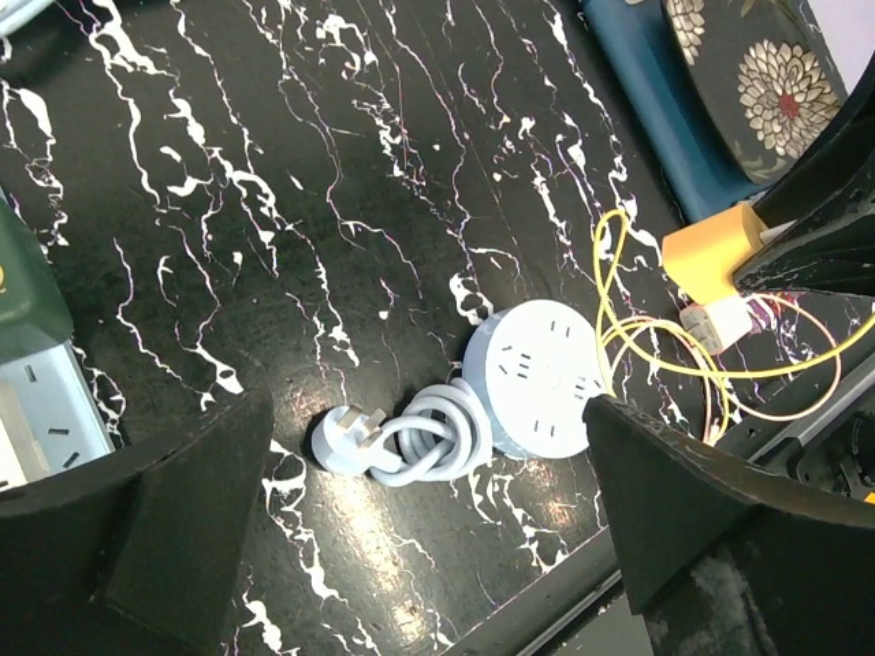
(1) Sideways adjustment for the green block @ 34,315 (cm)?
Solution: left 14.5
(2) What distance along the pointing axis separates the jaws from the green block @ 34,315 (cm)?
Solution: 4.5
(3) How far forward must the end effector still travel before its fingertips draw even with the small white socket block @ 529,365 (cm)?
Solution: 11.6
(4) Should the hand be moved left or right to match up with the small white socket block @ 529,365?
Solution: right
